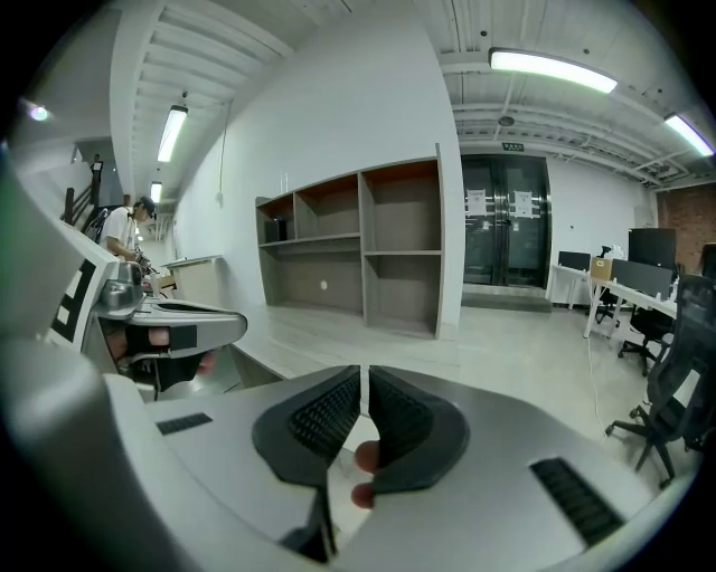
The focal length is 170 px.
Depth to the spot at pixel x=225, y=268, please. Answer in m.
around 1.38 m

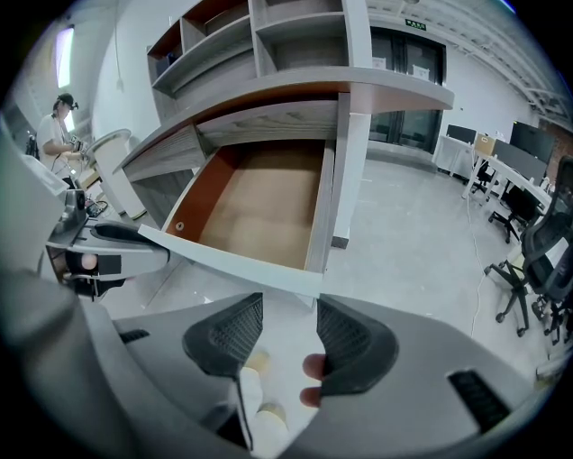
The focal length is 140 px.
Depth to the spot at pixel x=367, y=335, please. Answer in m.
around 0.05 m

